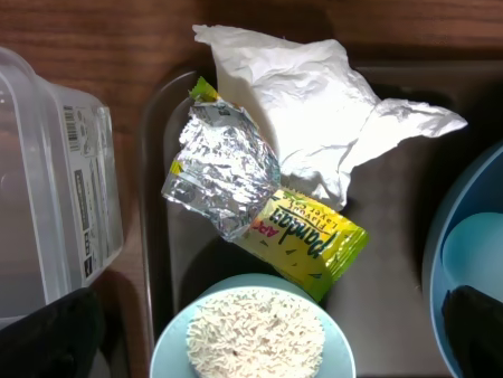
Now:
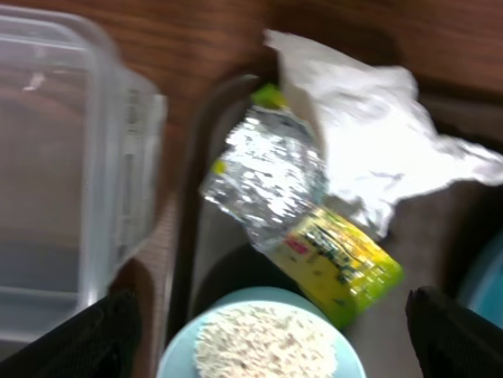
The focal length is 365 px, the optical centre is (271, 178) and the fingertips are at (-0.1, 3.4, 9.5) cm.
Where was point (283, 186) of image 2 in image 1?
[241, 174]
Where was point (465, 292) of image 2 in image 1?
[431, 243]
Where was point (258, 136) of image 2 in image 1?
[206, 131]
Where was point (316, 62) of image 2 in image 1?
[247, 48]
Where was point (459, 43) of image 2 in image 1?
[387, 5]
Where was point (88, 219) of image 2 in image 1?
[41, 239]
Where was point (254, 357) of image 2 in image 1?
[244, 343]
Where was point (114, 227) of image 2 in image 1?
[73, 242]
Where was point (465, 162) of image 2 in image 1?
[410, 120]
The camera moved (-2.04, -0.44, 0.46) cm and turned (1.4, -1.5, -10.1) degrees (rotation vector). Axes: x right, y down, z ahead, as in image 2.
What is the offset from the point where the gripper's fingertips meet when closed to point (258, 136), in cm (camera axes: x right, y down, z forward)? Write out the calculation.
In image 1: (206, 131)
Lens distortion: small
With the camera's turn undone = (206, 131) rotated by (-1.4, 1.5, 10.1) degrees = (224, 130)
Disparity in x = 224 − 258 = -34 px
Pixels from centre = 224 − 271 = -47 px
Depth = (focal length × move right − pixels from centre × move ahead) / disparity = (365 × (-2.04) − (-47) × 0.46) / (-34) = (-744.6 − (-21.62)) / (-34) = -722.98 / (-34) = 21.3 cm
Right of the camera = (x − centre x) × depth / focal length = (258 − 271) × 21.3 / 365 = -0.8 cm
Down from the camera = (y − centre y) × depth / focal length = (136 − 178) × 21.3 / 365 = -2.5 cm
From the fingertips = (right, down, depth) − fingertips = (-0.8, -2.5, 21.3) − (-0.1, 3.4, 9.5) = (-0.7, -5.9, 11.8) cm
If I closed now, would that point be between the fingertips? no
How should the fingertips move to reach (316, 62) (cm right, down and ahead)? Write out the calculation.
In image 1: (247, 48)
Lens distortion: small
With the camera's turn undone = (247, 48) rotated by (-1.4, 1.5, 10.1) degrees = (279, 57)
Disparity in x = 279 − 316 = -37 px
Pixels from centre = 279 − 271 = 8 px
Depth = (focal length × move right − pixels from centre × move ahead) / disparity = (365 × (-2.04) − 8 × 0.46) / (-37) = (-744.6 − 3.68) / (-37) = -748.28 / (-37) = 20.2 cm
Right of the camera = (x − centre x) × depth / focal length = (316 − 271) × 20.2 / 365 = 2.5 cm
Down from the camera = (y − centre y) × depth / focal length = (62 − 178) × 20.2 / 365 = -6.4 cm
From the fingertips = (right, down, depth) − fingertips = (2.5, -6.4, 20.2) − (-0.1, 3.4, 9.5) = (2.6, -9.8, 10.7) cm
If I closed now, would that point be between the fingertips? no
